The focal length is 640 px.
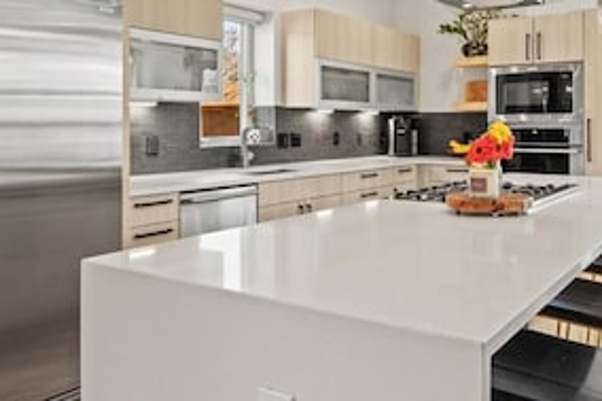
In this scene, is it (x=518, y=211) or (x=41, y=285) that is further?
(x=41, y=285)

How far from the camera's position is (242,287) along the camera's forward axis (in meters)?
1.33

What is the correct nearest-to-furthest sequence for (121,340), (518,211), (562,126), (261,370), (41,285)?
1. (261,370)
2. (121,340)
3. (518,211)
4. (41,285)
5. (562,126)

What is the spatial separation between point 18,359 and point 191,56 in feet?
6.26

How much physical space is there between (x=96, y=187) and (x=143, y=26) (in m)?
1.02

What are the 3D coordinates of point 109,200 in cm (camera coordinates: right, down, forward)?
(-86, -1, 296)

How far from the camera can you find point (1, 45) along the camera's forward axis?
8.17 feet

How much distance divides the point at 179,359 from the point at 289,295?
0.32 meters

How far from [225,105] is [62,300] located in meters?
2.14

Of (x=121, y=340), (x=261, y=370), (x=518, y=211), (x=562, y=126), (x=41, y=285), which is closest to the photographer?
(x=261, y=370)

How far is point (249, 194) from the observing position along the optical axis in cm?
374

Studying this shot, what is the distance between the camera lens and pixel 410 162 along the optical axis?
5.51 metres

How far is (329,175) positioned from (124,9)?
1.90 m

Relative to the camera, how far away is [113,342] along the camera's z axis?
5.15 ft

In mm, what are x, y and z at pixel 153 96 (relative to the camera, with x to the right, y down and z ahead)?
(-821, -594, 3611)

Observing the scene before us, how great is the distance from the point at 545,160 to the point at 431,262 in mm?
3987

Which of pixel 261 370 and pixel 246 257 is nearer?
pixel 261 370

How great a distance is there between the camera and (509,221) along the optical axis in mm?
2179

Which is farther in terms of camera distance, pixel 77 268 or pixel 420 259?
pixel 77 268

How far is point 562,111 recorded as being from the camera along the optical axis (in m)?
4.99

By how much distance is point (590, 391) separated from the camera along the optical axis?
1543 millimetres

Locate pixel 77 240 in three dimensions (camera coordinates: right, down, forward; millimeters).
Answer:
(-954, 161, 2852)

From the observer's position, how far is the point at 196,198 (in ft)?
11.1
